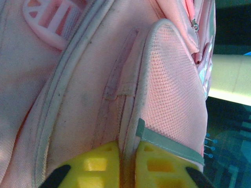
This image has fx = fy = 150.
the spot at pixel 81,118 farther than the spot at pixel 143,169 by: 41 millimetres.
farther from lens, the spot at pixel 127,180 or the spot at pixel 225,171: The spot at pixel 225,171.
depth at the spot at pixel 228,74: 410 millimetres.
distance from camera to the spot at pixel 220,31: 511 millimetres.
